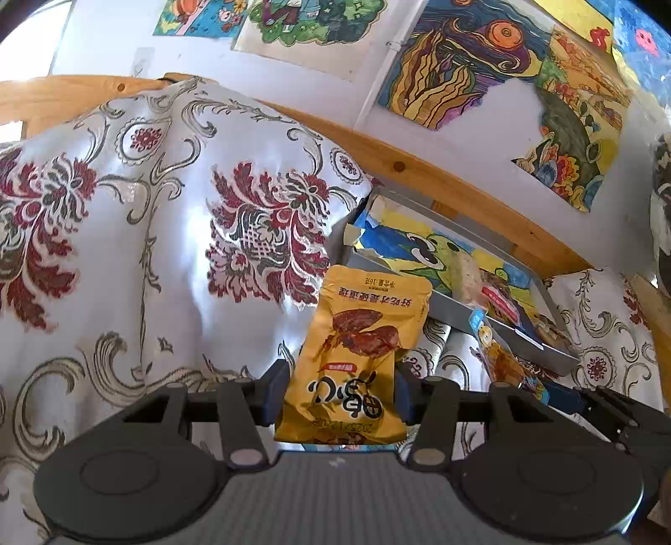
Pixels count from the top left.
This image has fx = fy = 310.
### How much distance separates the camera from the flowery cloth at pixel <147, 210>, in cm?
23.0 cm

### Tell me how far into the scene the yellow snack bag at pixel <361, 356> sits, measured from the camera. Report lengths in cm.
14.7 cm

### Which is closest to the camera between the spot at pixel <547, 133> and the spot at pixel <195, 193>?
The spot at pixel <195, 193>

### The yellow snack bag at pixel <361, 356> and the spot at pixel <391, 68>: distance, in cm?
55.7 cm

